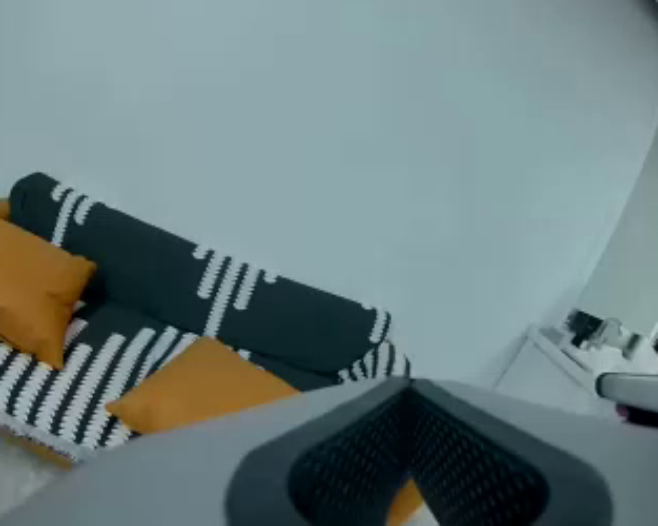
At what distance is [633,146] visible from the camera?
1.125 m

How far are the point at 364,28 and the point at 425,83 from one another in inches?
11.67

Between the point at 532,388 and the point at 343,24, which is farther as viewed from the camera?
the point at 532,388

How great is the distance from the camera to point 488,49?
96.4cm

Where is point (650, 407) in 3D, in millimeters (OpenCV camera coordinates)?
(258, 133, 171)

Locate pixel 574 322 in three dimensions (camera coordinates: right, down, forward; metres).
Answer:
(1.413, 0.392, 1.499)

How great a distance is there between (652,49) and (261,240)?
227.1 cm

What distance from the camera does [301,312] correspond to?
1.197 meters

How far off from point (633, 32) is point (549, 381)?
190.3 centimetres

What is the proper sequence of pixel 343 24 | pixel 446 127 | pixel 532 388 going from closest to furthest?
pixel 343 24 → pixel 446 127 → pixel 532 388

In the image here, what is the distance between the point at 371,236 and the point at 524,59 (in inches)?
38.87

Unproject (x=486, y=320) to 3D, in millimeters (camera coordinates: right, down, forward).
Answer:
(736, 291, 1377)

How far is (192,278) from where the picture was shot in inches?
43.75

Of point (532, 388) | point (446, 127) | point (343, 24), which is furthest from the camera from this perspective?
point (532, 388)

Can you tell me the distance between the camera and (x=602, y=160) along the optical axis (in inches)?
45.02

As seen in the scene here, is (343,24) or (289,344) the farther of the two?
(289,344)

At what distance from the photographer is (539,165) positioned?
113.7cm

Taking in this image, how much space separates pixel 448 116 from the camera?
1.054 metres

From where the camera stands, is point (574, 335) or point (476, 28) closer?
point (476, 28)

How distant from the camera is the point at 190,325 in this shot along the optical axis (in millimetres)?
1133

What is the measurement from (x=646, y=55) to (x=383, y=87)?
157.1 cm

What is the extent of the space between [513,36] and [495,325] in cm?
132.2

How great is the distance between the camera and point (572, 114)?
41.79 inches
